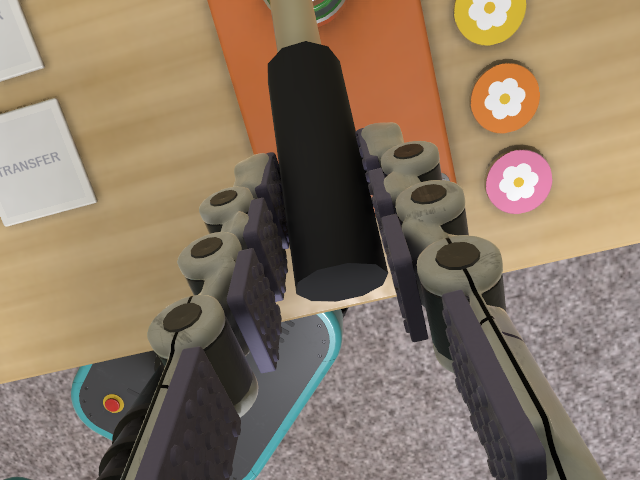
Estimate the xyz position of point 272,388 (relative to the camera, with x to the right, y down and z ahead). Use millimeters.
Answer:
(-103, 321, 1115)

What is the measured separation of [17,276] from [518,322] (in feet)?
3.713

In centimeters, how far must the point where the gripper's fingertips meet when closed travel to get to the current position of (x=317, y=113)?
2.6

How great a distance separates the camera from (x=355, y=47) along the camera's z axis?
1.325 feet

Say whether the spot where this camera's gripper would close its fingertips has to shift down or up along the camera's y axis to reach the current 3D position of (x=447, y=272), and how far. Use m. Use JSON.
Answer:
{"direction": "down", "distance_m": 0.017}

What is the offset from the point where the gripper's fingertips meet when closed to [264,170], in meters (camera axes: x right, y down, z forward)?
(-0.018, -0.009, 0.001)

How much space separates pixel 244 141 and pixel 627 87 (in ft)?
1.037

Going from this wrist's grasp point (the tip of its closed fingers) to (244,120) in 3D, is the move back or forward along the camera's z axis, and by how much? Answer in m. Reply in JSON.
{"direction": "forward", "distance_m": 0.278}

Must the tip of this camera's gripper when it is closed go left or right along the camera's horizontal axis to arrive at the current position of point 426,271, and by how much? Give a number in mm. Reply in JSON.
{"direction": "right", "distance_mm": 17}

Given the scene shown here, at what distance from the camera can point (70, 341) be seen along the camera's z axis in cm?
51.4

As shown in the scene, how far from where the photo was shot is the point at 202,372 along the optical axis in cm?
9.0

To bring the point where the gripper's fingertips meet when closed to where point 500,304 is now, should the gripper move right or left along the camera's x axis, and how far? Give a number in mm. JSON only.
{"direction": "right", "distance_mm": 31}

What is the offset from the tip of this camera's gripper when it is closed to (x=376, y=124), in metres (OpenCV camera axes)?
(0.015, -0.023, 0.004)

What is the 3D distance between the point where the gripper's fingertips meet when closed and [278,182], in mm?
18

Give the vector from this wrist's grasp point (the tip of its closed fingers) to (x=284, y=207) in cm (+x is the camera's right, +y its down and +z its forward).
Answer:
(-1.2, 0.2, 1.0)

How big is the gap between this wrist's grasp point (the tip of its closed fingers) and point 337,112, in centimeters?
2.8

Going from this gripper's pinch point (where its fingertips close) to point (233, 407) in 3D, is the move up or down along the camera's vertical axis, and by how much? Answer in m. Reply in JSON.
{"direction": "down", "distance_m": 0.044}

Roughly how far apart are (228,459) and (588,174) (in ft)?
1.411

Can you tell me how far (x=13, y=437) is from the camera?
58.78 inches

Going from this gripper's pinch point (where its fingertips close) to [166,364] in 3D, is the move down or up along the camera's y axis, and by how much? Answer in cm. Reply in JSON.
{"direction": "down", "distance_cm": 3.3}
